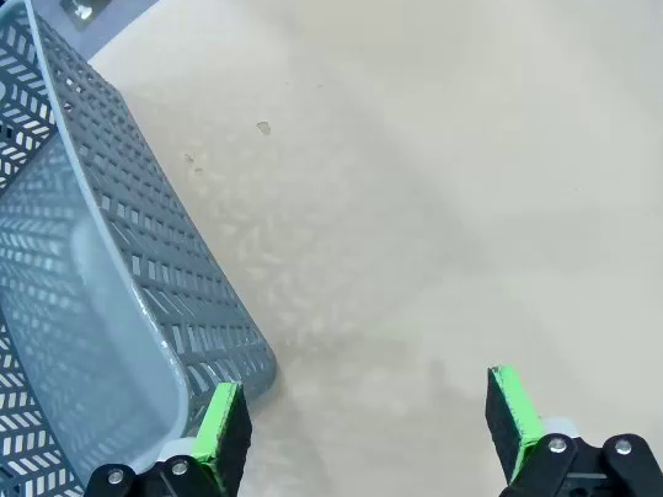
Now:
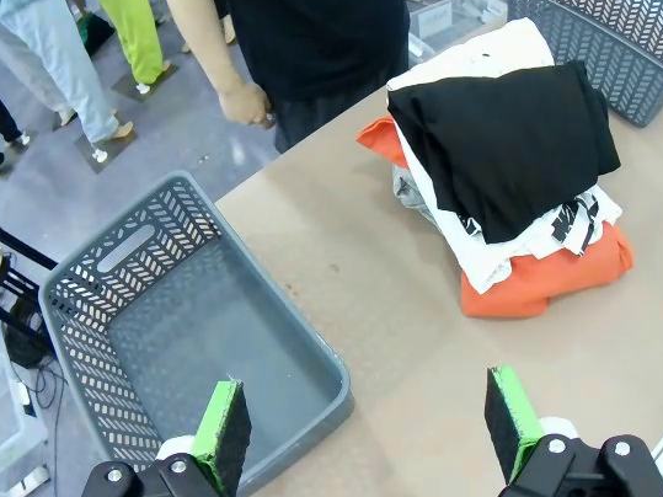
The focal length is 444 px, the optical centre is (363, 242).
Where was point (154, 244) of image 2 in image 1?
[10, 107]
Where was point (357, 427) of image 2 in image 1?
[278, 407]
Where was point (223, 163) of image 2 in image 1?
hidden
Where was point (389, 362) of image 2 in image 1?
[339, 301]
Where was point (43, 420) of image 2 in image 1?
hidden
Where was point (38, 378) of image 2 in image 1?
hidden
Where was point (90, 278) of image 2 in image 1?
out of view
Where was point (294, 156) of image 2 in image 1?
out of view
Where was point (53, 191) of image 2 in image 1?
hidden
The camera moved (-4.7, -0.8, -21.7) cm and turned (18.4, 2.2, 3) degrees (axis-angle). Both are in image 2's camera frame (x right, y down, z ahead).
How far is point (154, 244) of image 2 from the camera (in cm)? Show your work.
In image 1: (10, 107)
Lens distortion: too large to triangulate
Depth by eye ~ 48.5 cm
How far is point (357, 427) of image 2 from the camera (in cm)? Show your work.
In image 1: (278, 407)
Lens distortion: too large to triangulate
Depth by eye ~ 42.6 cm
